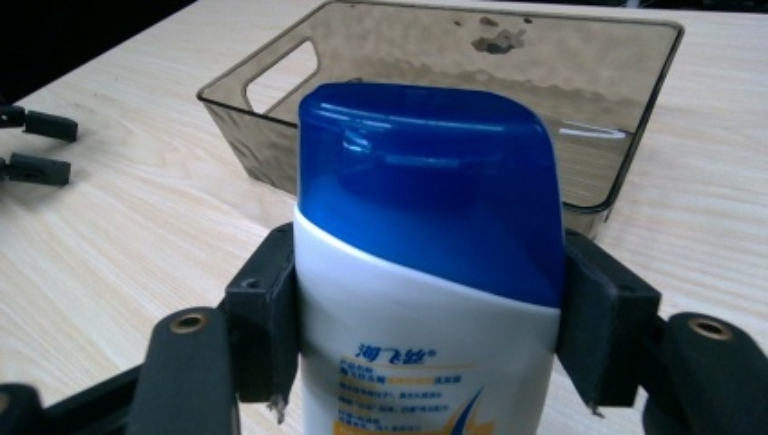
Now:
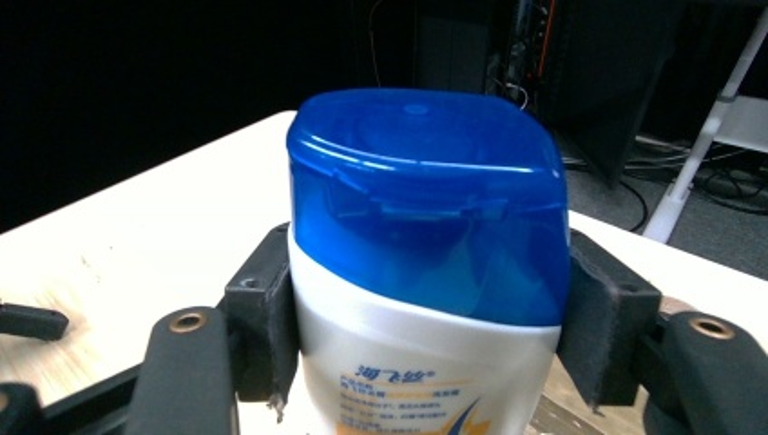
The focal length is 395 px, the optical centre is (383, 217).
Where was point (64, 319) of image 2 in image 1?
[75, 124]
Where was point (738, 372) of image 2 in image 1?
on the gripper
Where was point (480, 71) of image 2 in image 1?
out of view
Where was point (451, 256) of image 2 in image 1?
moved
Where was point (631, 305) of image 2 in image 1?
on the gripper
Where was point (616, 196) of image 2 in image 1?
hidden
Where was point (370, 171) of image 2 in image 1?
moved
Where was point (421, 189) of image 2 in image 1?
moved
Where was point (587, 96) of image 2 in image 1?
out of view
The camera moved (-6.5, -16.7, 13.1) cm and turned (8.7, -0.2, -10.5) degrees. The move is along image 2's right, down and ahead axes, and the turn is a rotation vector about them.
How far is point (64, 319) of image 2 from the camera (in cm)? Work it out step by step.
In image 1: (75, 124)
Lens distortion: small
With the camera's turn undone = (75, 124) rotated by (-8.7, 0.2, 10.5) degrees = (103, 133)
Shift in y = 133 - 319 = -186 px
Pixels from centre = 133 - 217 = -84 px
Depth = (focal length * move down - pixels from centre * move ahead) / shift = (395 * (-16.7) - (-84) * 13.1) / (-186) = (-6596.5 - (-1100.4)) / (-186) = -5496.1 / (-186) = 29.5 cm
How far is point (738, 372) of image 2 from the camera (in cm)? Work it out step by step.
In image 1: it moves with the camera, so can't triangulate
Depth by eye ≈ 5.4 cm
